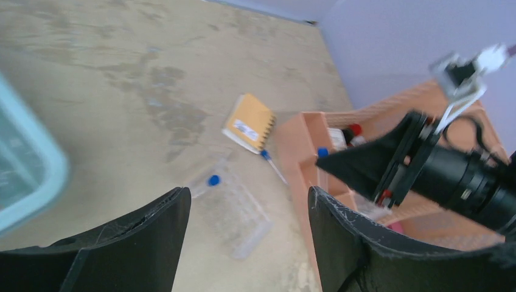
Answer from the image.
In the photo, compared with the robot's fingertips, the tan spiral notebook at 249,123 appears higher.
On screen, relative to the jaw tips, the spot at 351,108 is higher.
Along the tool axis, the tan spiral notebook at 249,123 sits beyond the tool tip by 11 inches.
